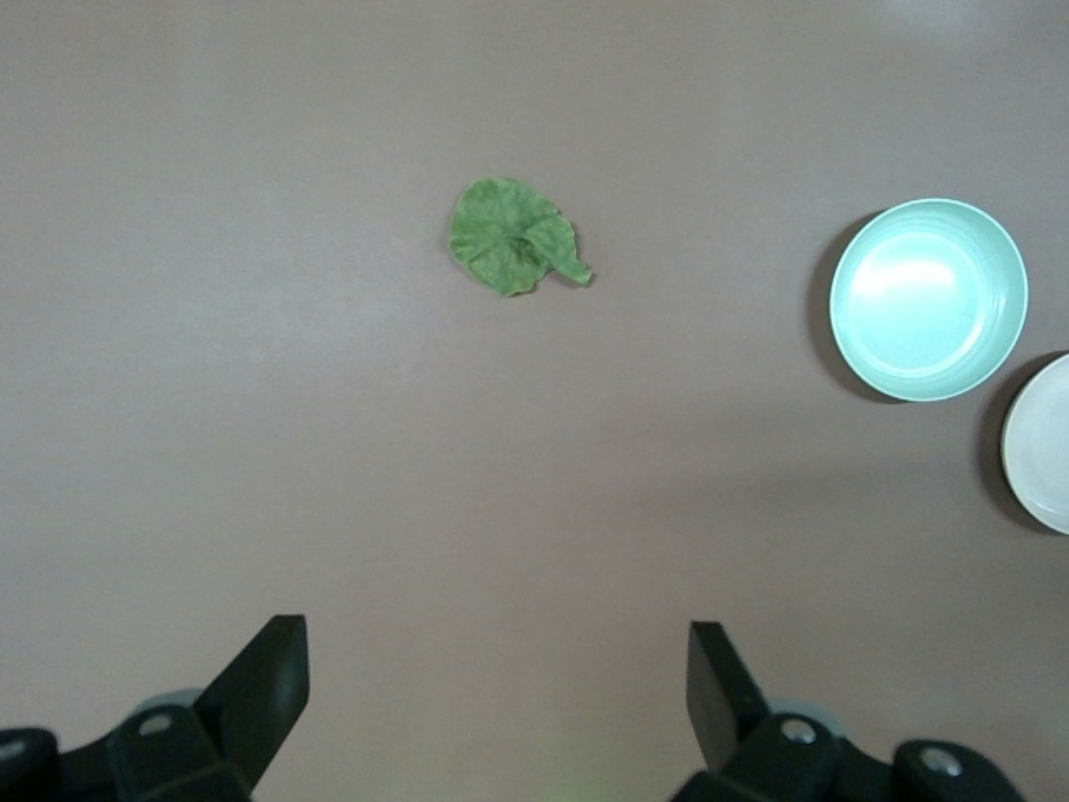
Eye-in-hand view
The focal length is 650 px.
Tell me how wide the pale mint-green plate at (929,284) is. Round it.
19 centimetres
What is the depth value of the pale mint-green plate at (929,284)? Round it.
65 centimetres
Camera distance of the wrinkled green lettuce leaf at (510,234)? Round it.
64 centimetres
